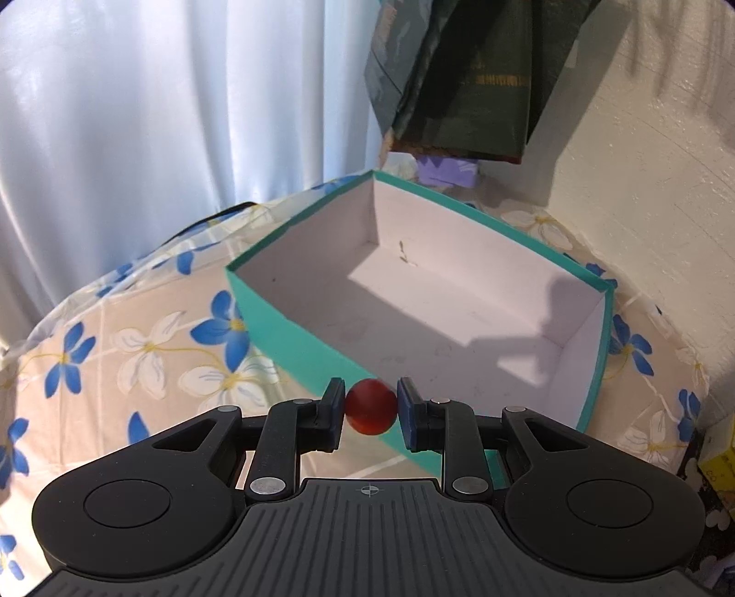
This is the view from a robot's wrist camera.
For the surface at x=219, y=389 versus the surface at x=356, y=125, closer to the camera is the surface at x=219, y=389.
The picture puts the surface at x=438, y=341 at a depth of 13.8 inches.
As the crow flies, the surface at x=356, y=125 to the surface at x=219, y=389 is 18.1 inches.
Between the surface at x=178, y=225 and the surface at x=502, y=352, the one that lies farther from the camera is the surface at x=178, y=225.
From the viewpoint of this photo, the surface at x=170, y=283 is 15.1 inches away.
